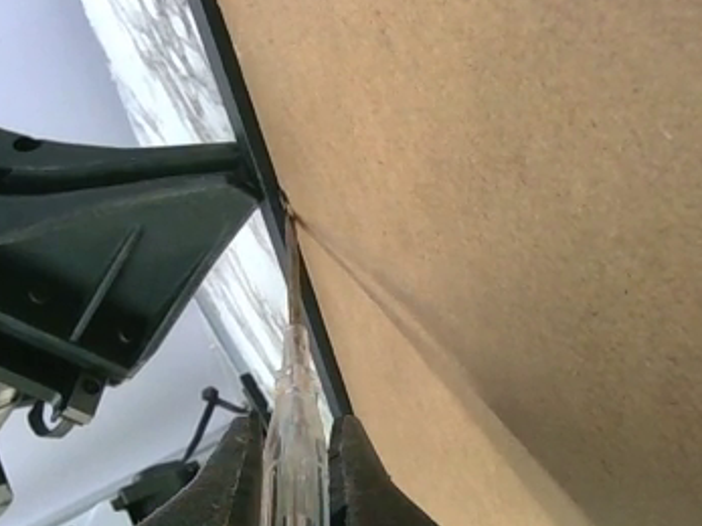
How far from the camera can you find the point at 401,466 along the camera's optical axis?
23.6 centimetres

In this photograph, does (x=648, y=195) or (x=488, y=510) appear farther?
(x=488, y=510)

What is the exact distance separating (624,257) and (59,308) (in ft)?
0.645

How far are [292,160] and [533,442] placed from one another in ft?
0.311

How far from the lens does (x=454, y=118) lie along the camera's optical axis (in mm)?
107

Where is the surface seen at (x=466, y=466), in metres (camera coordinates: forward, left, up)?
(0.173, -0.026, -0.045)

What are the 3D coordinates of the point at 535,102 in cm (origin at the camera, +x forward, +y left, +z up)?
(8.8, -2.0, 1.7)

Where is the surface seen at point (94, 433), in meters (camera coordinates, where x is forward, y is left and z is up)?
(0.932, 0.308, -0.205)

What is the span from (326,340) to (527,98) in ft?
0.546

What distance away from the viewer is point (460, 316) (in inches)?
5.41

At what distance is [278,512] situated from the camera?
11.2 cm

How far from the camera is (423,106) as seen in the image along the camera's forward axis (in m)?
0.114

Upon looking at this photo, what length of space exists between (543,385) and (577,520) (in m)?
0.028

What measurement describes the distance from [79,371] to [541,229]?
19.7 cm

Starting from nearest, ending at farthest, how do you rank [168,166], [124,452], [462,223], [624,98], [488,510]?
[624,98]
[462,223]
[488,510]
[168,166]
[124,452]

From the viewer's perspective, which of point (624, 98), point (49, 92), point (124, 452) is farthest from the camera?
point (124, 452)

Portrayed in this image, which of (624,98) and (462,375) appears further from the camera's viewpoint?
(462,375)

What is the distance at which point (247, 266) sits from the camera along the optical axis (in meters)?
0.418

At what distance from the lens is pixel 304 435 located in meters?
0.131

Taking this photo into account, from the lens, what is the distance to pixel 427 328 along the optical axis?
0.157 m

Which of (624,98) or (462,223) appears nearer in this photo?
(624,98)

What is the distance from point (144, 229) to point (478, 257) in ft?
0.439

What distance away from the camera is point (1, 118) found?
26.81 inches
